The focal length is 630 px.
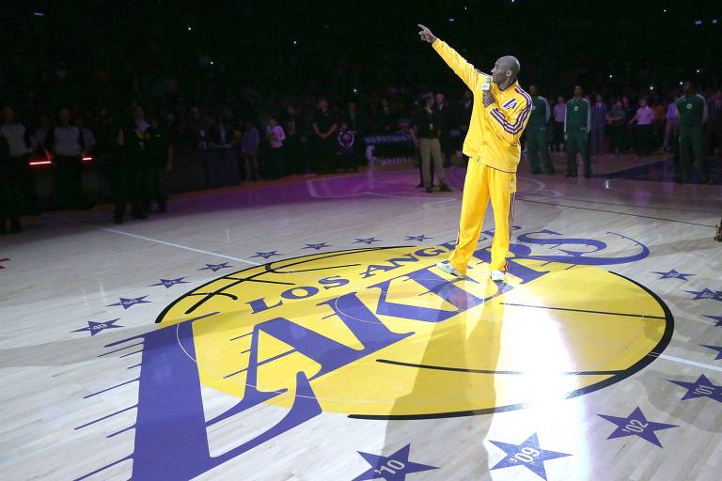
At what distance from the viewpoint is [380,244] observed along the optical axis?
6.70m

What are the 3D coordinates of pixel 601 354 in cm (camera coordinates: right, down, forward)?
(141, 67, 370)

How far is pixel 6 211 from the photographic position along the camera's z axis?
27.2 feet

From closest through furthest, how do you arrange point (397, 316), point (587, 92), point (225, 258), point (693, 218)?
1. point (397, 316)
2. point (225, 258)
3. point (693, 218)
4. point (587, 92)

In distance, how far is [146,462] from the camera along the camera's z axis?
2752 mm

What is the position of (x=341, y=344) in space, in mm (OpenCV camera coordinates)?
(-122, 658, 3986)

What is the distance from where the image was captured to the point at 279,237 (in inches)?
287

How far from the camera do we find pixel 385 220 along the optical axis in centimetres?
809

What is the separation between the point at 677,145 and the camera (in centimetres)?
1302

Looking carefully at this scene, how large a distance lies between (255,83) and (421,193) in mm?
8784

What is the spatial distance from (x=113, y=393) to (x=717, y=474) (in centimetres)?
295

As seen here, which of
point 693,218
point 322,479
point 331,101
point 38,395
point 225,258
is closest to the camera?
point 322,479

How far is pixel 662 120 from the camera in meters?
15.7

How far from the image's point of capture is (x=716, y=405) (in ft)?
10.1

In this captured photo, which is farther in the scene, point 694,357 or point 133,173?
point 133,173

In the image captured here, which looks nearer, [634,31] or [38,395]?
[38,395]

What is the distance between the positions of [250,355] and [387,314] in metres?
1.09

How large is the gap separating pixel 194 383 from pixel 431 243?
366 cm

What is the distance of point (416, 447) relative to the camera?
2.80m

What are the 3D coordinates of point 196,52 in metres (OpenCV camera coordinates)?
(-4.39, -5.05, 16.86)

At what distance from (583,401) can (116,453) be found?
2.25 m

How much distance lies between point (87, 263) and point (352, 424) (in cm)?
448
